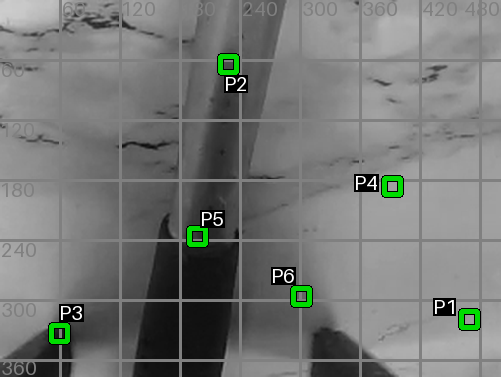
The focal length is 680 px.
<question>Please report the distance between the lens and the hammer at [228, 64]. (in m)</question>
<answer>0.105</answer>
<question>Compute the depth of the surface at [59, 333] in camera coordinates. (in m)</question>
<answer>0.135</answer>
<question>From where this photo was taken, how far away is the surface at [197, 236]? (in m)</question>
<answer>0.121</answer>
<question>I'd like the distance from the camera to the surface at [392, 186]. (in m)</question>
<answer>0.127</answer>
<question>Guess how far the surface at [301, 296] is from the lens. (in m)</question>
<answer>0.141</answer>
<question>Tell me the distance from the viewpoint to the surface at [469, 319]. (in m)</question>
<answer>0.146</answer>
